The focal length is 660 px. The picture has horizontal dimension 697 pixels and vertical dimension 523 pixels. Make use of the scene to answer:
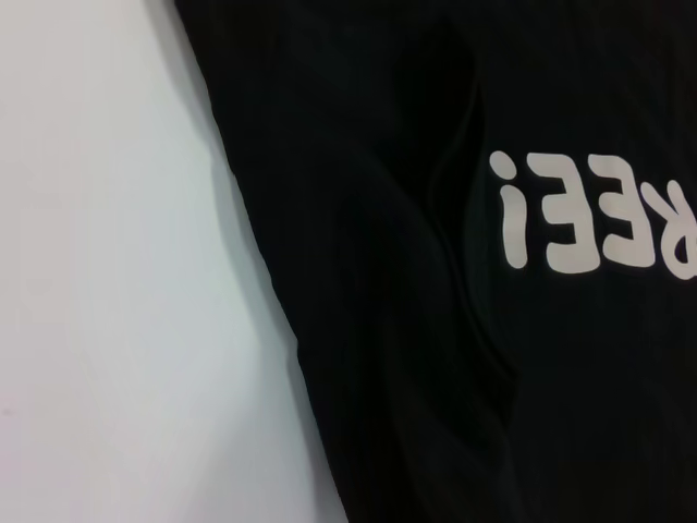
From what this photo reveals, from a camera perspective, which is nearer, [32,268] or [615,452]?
[32,268]

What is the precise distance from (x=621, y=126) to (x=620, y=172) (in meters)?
0.026

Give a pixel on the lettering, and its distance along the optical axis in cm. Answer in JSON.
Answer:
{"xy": [582, 215], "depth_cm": 29.5}

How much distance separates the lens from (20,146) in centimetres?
18.0

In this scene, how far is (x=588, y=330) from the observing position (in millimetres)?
276

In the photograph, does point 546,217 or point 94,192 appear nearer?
point 94,192

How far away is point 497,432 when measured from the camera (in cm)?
20.8

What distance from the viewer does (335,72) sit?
237 millimetres

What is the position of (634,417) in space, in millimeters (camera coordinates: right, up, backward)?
(120, -63, -275)

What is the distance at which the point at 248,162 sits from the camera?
0.692 feet

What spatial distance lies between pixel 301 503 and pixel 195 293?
0.069 m

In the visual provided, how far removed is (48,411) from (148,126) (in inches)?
3.39

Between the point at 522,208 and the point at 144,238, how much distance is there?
157mm

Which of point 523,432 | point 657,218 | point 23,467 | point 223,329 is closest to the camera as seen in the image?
point 23,467

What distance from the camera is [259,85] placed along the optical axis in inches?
8.54

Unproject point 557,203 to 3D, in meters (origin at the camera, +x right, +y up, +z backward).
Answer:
(0.093, 0.027, -0.289)

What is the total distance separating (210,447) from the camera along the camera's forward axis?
0.185m

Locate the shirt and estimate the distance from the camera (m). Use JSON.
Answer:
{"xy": [436, 326], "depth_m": 0.208}

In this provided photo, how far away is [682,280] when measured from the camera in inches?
12.51
